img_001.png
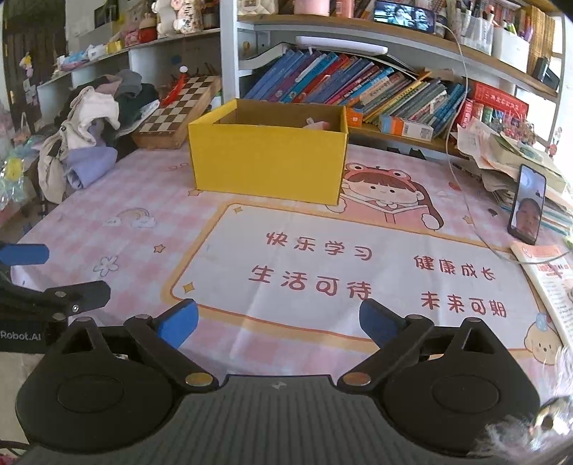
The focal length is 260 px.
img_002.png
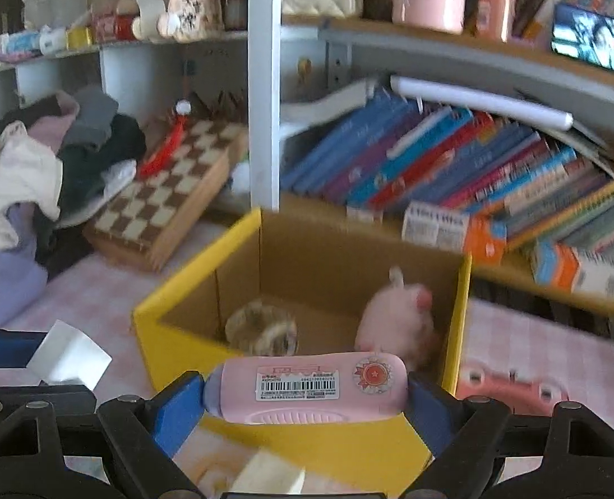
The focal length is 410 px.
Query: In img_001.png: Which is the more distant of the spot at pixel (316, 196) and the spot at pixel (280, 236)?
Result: The spot at pixel (316, 196).
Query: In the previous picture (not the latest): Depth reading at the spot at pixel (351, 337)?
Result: 23.5 cm.
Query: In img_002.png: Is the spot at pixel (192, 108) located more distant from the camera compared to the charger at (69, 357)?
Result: Yes.
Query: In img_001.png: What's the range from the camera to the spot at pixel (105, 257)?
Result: 30.0 cm.
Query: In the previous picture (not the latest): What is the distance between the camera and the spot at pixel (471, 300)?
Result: 26.5 cm.
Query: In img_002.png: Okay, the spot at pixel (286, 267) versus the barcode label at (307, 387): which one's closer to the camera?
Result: The barcode label at (307, 387).
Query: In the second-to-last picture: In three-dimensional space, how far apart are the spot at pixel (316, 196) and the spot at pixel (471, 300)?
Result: 26.6 cm.
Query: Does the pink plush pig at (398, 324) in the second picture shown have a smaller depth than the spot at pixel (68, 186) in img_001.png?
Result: Yes.
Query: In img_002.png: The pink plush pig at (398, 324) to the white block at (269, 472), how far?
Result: 18.0 cm.
